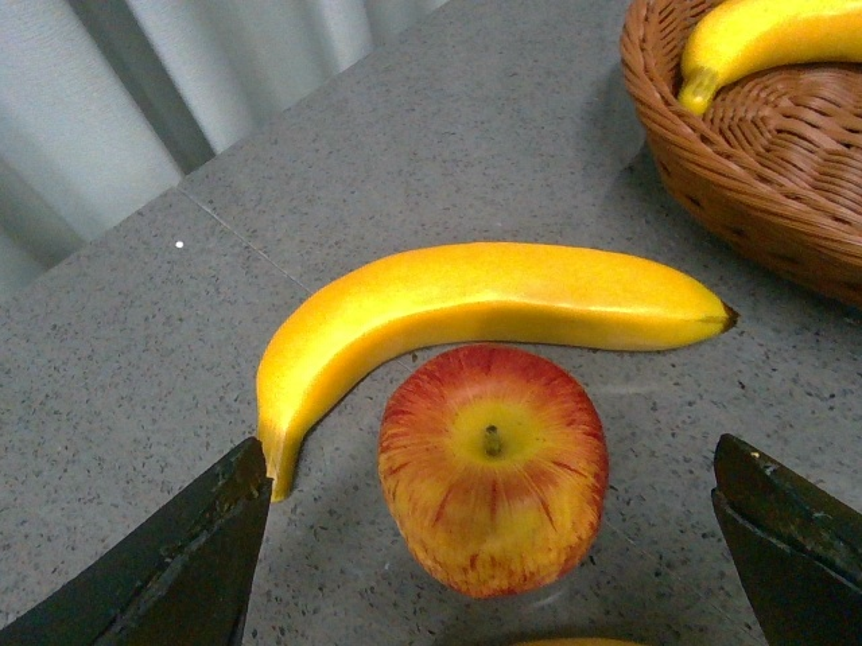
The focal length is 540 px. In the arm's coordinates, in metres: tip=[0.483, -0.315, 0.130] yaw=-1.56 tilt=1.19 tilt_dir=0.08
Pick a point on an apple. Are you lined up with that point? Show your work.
Apple: pixel (492, 464)
Where the gripper would land if lowered vertically: (490, 511)
Gap right in the image ≈ 0.001 m
Gap up in the image ≈ 0.013 m
Image right, in the arm's axes = (cos(yaw), sin(yaw)) = (cos(-1.56), sin(-1.56)) = (0.011, -1.000)
Image up, in the arm's axes = (-sin(yaw), cos(yaw)) = (1.000, 0.011)
Move = gap right × image right + gap up × image up = 0.001 × (0.011, -1.000) + 0.013 × (1.000, 0.011) = (0.013, -0.001) m
Target = tip + move = (0.483, -0.315) + (0.013, -0.001) = (0.496, -0.316) m
Length of the move = √(0.013² + (-0.001)²) = 0.013 m
Lined up (within 0.02 m)? 0.013 < 0.02, so yes
